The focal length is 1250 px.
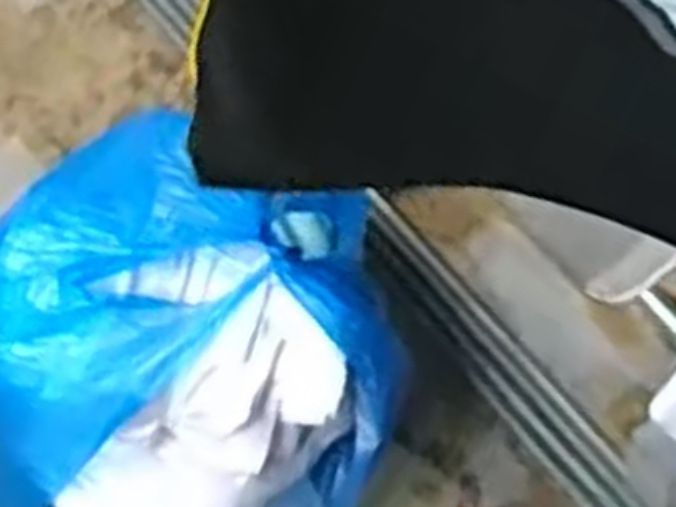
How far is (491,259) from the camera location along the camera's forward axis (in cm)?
173.3

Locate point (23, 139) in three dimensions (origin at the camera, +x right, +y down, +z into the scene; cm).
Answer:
(-46.1, -16.8, 181.3)

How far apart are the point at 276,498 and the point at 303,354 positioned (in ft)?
0.983

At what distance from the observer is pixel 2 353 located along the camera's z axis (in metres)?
1.326

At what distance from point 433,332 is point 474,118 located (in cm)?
97.0

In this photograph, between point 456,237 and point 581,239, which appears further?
point 456,237

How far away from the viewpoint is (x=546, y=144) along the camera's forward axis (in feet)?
2.372

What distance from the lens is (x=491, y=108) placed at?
0.720 m

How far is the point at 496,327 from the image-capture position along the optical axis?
1.713m

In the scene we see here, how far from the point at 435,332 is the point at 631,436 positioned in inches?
11.30

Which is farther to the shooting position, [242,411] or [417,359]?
[417,359]

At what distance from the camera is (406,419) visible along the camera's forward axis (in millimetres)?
1615

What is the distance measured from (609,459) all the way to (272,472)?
45.9 cm

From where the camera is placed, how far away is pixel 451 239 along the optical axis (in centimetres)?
174.2

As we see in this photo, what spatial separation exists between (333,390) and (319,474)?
25.8cm

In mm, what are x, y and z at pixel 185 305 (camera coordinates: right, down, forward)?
(-157, 53, 1288)

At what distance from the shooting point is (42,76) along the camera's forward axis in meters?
1.886

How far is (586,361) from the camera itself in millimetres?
1691

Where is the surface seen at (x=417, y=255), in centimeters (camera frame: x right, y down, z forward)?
(11.0, 0.2, 173.1)

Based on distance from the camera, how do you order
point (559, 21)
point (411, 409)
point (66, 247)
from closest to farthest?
point (559, 21) → point (66, 247) → point (411, 409)

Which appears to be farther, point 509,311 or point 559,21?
point 509,311

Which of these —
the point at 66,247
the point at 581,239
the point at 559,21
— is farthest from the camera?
the point at 66,247

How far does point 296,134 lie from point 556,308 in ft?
3.998
